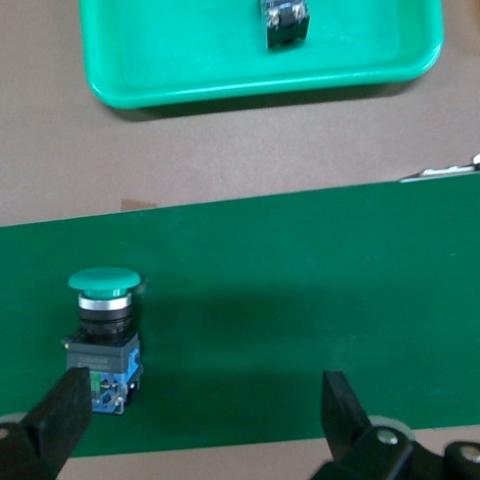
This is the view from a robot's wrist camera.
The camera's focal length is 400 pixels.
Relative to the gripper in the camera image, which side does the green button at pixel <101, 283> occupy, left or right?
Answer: left
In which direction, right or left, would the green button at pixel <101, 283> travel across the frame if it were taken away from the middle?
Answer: left
